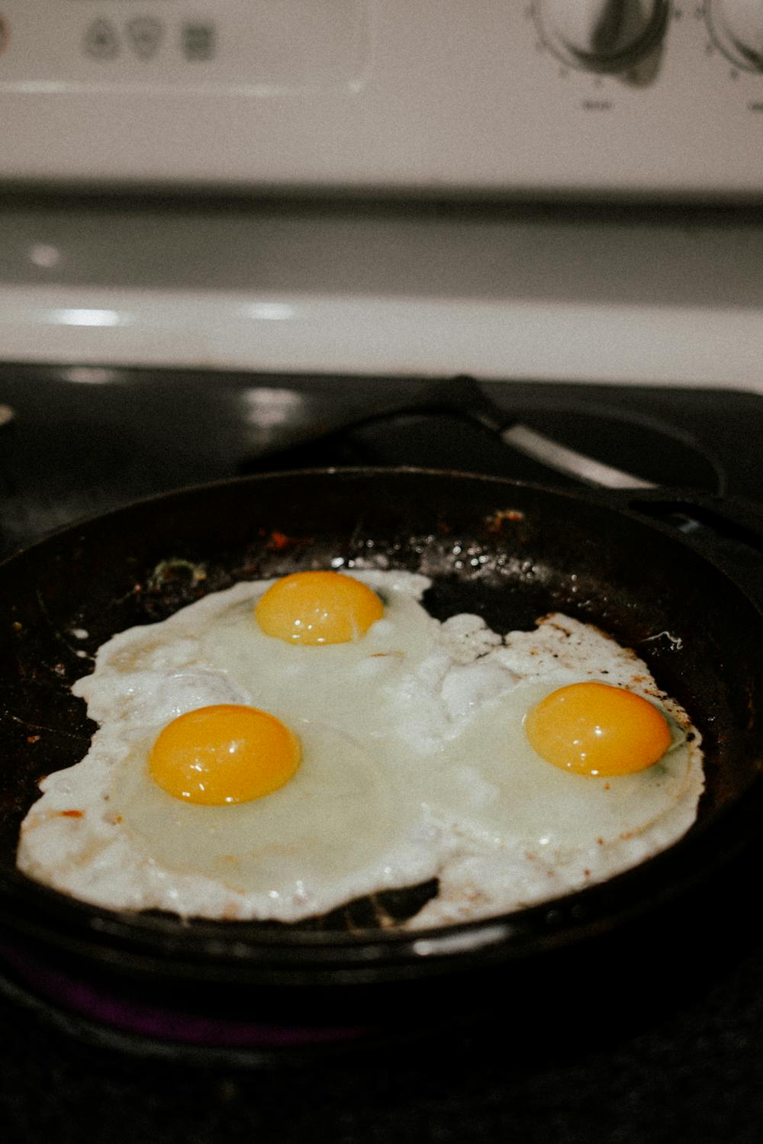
Going straight from the egg yolk at 224,755 to the fried egg at 357,758 covers 38 mm.
Given the egg yolk at 224,755 and point 228,26, the farther one from the lens is point 228,26.
A string stretched from point 250,223 to point 565,226 would measure 121 mm.
Point 458,492 and point 228,26 are 177 mm apart.
For point 250,223 versus the fried egg, the deeper object is point 250,223.
From the look of it, point 565,226 is 487 mm from the camera.
